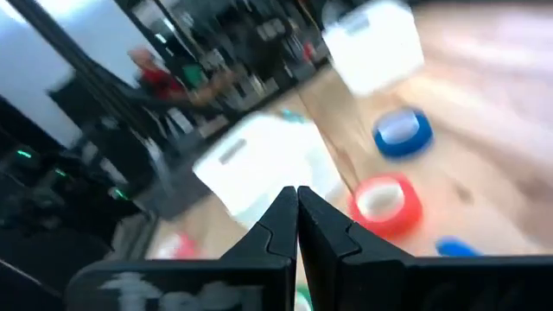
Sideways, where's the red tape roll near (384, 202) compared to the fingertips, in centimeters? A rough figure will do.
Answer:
10 to the right
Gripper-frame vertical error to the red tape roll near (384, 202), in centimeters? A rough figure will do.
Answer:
8 down
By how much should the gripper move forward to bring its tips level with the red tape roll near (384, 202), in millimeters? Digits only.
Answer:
146
